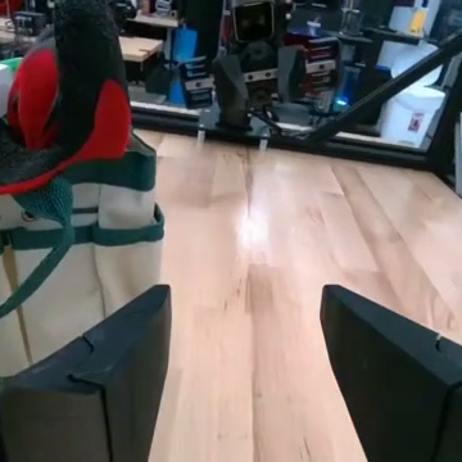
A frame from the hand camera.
Distance from the fingertips to the red-and-black glove seen at (48,109): 142 mm.
